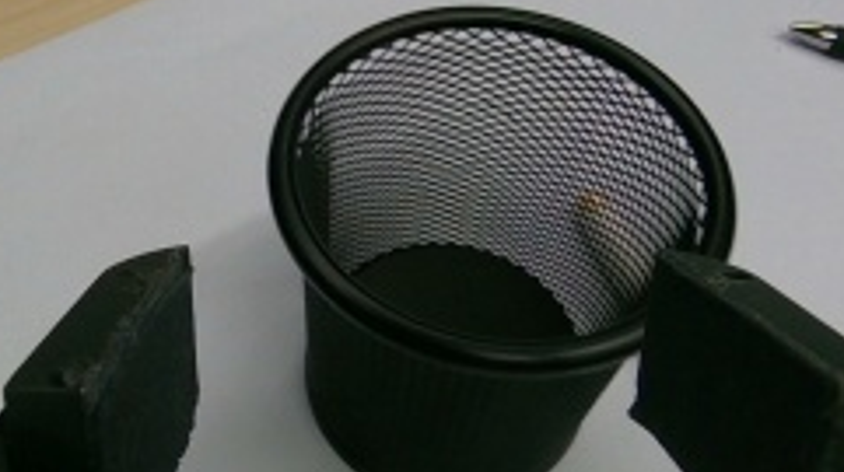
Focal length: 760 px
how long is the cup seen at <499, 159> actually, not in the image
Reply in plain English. The longest measurement of the cup seen at <499, 159> is around 11.8 centimetres.
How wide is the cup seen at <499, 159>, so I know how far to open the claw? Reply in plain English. In reality, the cup seen at <499, 159> is 8.2 centimetres wide.
